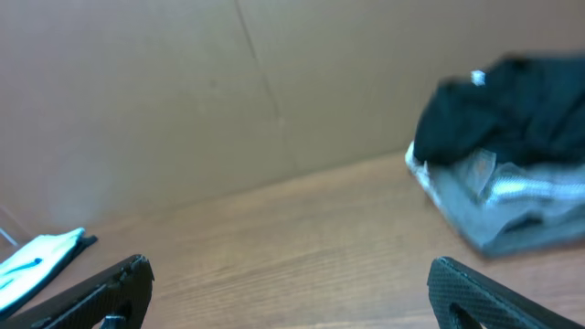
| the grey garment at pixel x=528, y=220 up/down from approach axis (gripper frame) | Down: 12 cm |
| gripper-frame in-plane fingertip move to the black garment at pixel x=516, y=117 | Right: 28 cm, down: 3 cm |
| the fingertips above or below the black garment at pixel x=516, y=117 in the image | Below |
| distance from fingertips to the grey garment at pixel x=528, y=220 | 34 cm |
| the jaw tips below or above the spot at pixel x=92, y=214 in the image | Below |
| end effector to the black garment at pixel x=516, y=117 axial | 28 cm |
